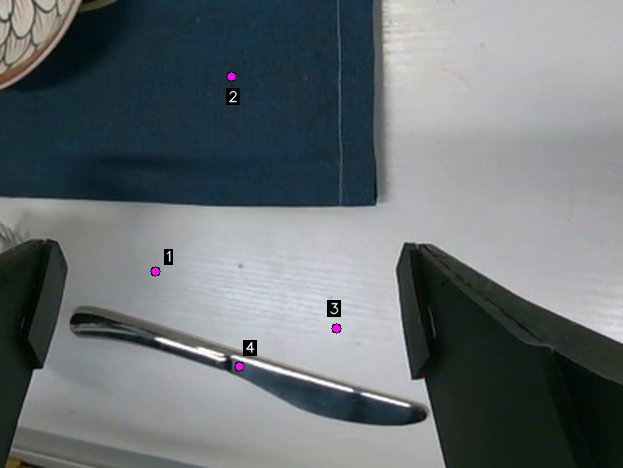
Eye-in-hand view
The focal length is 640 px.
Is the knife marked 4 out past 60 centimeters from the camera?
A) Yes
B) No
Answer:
B)
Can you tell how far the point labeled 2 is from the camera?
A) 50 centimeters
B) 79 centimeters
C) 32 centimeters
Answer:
C)
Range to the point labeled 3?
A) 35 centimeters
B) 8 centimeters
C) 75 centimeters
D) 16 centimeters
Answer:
A)
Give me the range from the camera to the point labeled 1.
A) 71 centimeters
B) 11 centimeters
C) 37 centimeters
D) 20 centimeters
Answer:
C)
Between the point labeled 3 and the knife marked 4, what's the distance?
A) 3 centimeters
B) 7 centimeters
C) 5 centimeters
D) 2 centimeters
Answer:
B)
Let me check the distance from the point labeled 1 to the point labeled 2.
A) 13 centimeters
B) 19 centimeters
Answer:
A)
